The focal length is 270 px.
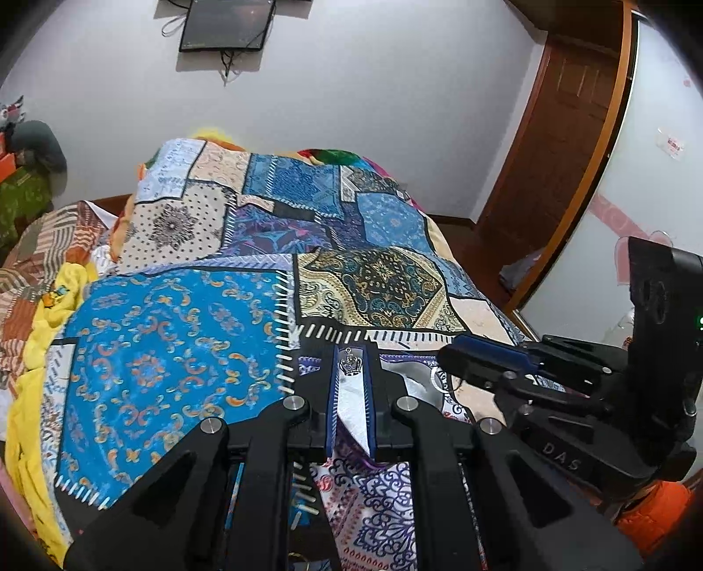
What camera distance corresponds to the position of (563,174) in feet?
4.159

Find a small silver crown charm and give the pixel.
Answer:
(350, 365)

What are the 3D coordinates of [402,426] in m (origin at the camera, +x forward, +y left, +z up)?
(0.073, -0.015, -0.044)

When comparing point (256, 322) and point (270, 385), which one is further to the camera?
point (256, 322)

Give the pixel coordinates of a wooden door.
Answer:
(567, 131)

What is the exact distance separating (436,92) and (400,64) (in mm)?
314

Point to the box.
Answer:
[351, 406]

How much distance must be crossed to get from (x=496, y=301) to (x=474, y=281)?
200 millimetres

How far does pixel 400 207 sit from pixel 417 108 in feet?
3.503

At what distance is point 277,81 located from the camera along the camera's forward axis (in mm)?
989

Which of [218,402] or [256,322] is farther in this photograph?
[256,322]

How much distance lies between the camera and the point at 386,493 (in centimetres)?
15.2

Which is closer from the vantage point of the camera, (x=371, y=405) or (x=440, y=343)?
(x=371, y=405)

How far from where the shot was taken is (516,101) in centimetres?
144.8

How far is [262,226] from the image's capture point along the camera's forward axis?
0.491 meters

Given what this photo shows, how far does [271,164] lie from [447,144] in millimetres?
1424

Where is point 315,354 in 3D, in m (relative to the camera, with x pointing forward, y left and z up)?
(0.223, 0.031, -0.060)

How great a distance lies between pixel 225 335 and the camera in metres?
0.224

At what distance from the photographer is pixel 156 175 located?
0.431 meters

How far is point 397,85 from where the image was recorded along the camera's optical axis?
1.199m
